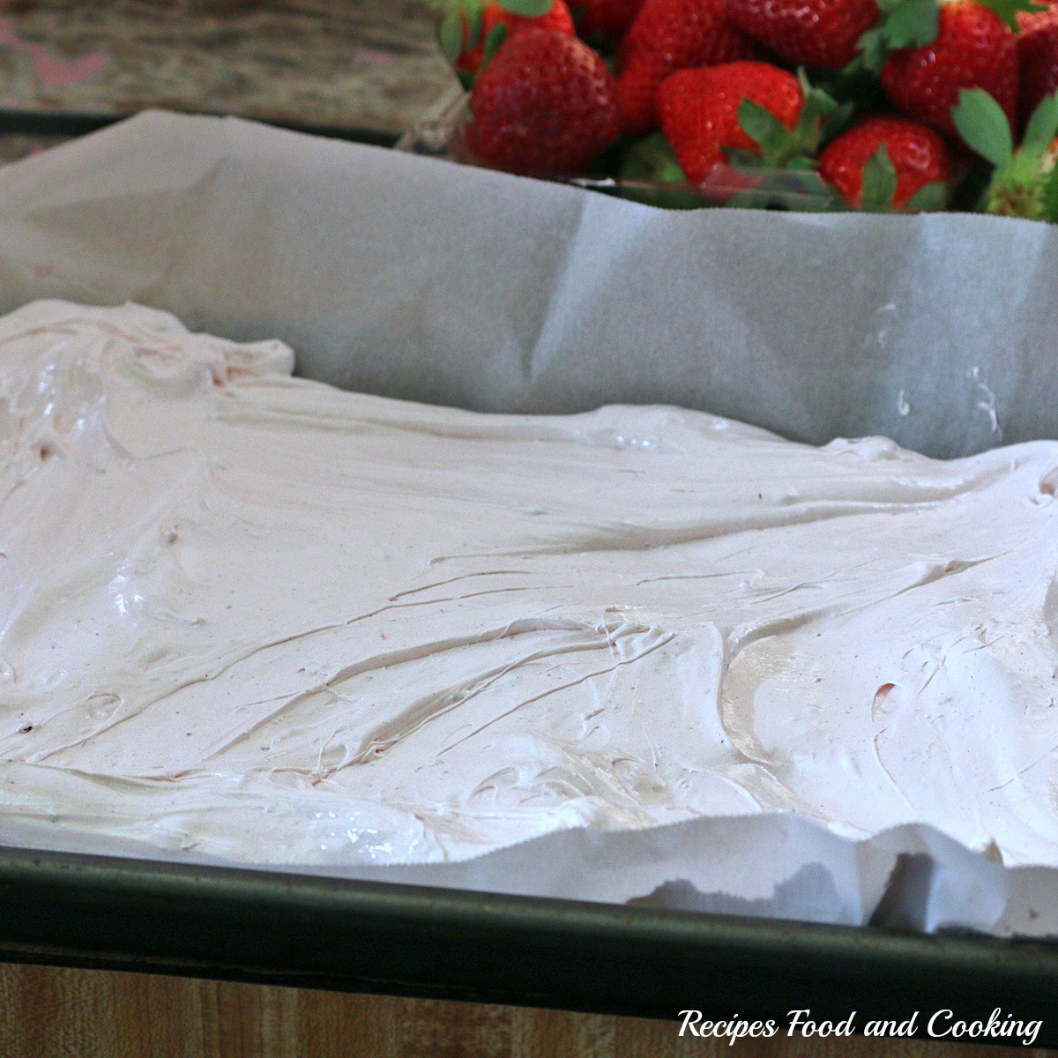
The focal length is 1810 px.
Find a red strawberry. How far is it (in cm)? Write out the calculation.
Position in the image: (543, 106)
Edge pixels: (474, 153), (605, 63)
Span in the image = √((605 − 474)² + (153 − 63)²) = 159 px
Real span ≈ 4.3 cm
Depth = focal length × real span / span in the image = 1810 × 4.3 / 159 = 48.9 cm
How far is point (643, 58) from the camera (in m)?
0.501
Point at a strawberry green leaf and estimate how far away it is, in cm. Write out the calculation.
Position in the image: (984, 126)
Edge pixels: (962, 90), (1007, 164)
Span in the image = √((1007 − 962)² + (164 − 90)²) = 87 px
Real span ≈ 2.3 cm
Depth = focal length × real span / span in the image = 1810 × 2.3 / 87 = 47.9 cm
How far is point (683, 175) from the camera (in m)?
0.496
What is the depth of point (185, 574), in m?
0.392
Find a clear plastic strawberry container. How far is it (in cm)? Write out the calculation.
Position in the image: (623, 169)
Edge pixels: (407, 131), (845, 207)
Span in the image = √((845 − 407)² + (207 − 131)²) = 445 px
Real span ≈ 12.0 cm
Depth = focal length × real span / span in the image = 1810 × 12.0 / 445 = 48.8 cm
